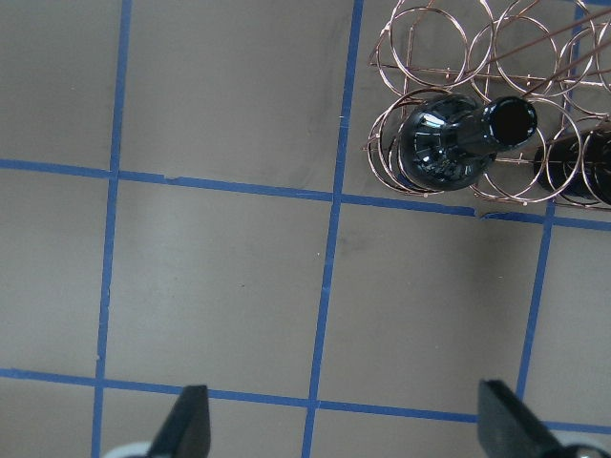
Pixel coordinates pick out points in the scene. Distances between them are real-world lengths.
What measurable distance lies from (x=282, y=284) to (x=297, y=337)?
0.208 feet

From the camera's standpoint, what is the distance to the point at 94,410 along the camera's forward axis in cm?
50.9

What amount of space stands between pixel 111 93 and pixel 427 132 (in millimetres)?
346

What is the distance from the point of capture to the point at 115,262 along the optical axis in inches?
19.36

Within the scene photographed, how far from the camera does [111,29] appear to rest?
465 millimetres

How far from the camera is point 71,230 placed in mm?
487

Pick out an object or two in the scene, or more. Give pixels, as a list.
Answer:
- basket rings (449, 39)

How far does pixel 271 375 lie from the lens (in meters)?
0.51

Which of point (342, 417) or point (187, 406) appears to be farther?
point (342, 417)

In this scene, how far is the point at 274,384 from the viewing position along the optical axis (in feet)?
1.67

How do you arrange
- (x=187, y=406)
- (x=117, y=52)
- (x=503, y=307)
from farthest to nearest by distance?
1. (x=503, y=307)
2. (x=117, y=52)
3. (x=187, y=406)

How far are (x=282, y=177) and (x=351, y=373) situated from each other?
0.778 ft

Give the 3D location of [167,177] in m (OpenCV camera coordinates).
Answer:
(-0.157, -0.053, 0.482)

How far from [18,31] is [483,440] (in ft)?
1.84

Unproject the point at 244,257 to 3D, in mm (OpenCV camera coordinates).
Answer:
(-74, 35, 492)

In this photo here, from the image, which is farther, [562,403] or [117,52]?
[562,403]

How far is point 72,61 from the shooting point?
1.536ft

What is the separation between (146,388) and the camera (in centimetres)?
50.7
